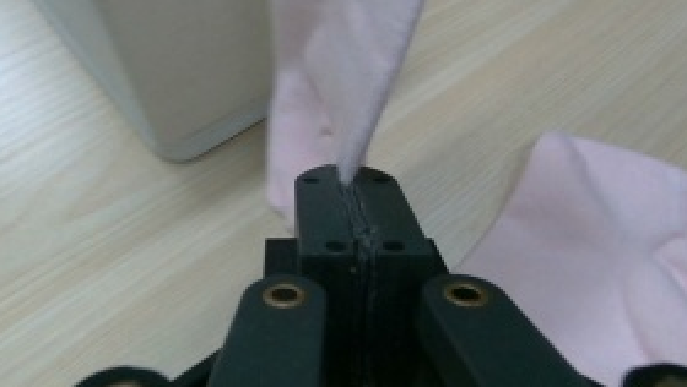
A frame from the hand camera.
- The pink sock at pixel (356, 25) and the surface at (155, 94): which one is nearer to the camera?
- the pink sock at pixel (356, 25)
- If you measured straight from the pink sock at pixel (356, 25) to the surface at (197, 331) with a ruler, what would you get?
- 12.1 cm
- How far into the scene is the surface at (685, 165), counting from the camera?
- 23.1 cm
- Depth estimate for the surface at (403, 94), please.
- 25.7 cm
